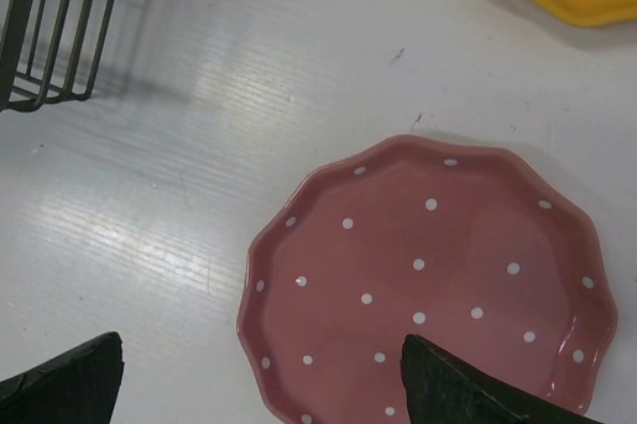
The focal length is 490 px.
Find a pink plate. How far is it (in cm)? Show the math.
Location: (442, 242)
Opposite edges: (257, 380), (591, 225)
Size in pixels = sqrt((591 - 257)^2 + (380 - 225)^2) = 368 px
True size: about 19.5 cm
Depth = focal length * true size / size in pixels = 490 * 19.5 / 368 = 26.0 cm
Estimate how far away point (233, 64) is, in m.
0.279
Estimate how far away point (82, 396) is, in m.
0.119
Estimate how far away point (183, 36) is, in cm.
28.1
